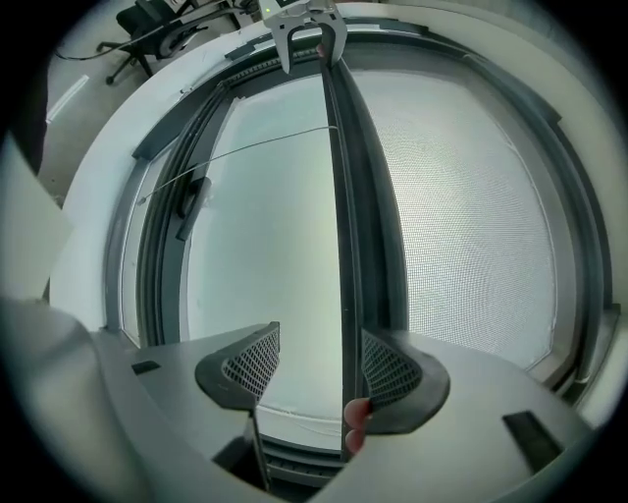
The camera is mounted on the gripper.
Prompt: What's the z-distance of pixel (285, 275) from the camera, in cm? Tell me briefly.
Response: Roughly 18.9 centimeters.

Prompt: Distance of pixel (259, 185) from the lens, in cm? Tell me briefly.
Response: Maybe 22.3 centimeters.

Prompt: Give me the direct distance from pixel (253, 264) to pixel (285, 275). Answer in cm. Tell me briefly.
Response: 5.1 centimeters

Prompt: Quick one: pixel (205, 195) or pixel (444, 218), which is farther out from the camera? Answer in a sentence.
Response: Pixel (205, 195) is deeper.

Prompt: Looking at this photo, what's the depth of pixel (238, 163), in cm? Tell me briefly.
Response: 24.4 centimeters from the camera.

Prompt: Using depth, how far is pixel (259, 185) from pixel (238, 163), in cm? Answer in a sentence.
Response: It comes to 8.7 centimeters.

